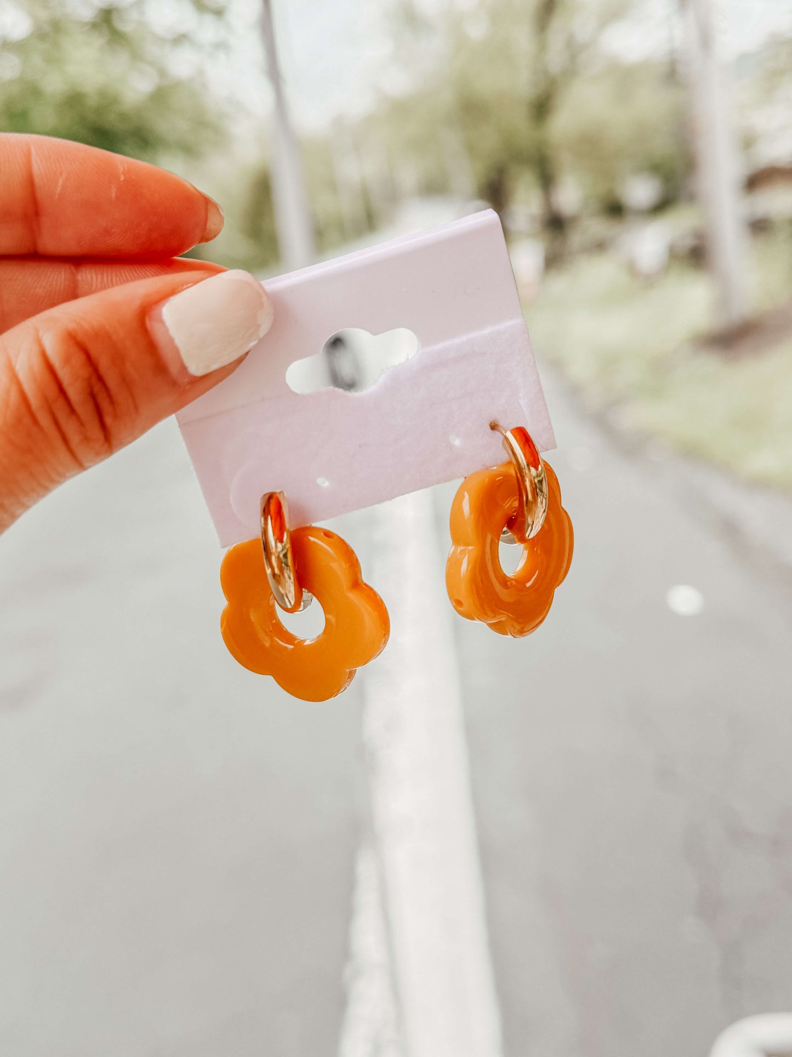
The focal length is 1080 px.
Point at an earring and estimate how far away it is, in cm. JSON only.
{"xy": [516, 521], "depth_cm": 16.2}
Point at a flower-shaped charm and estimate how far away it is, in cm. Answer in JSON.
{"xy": [336, 600], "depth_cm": 15.9}
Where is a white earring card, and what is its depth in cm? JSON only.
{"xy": [395, 406], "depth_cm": 15.8}
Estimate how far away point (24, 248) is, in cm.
18.3
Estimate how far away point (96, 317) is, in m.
0.154
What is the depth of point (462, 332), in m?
0.154
